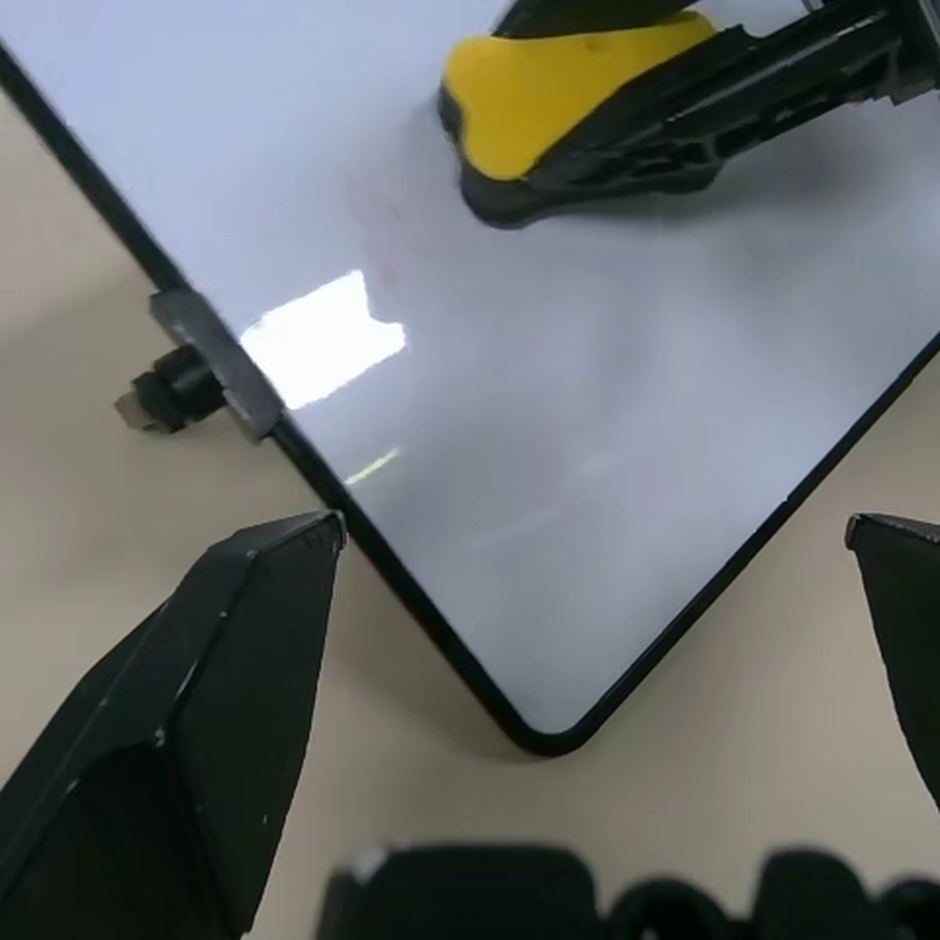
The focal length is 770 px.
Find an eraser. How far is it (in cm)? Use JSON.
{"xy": [566, 89], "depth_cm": 16.0}
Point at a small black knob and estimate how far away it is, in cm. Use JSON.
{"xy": [155, 392], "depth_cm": 12.5}
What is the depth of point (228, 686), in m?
0.067
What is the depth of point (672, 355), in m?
0.178
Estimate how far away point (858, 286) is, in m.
0.204
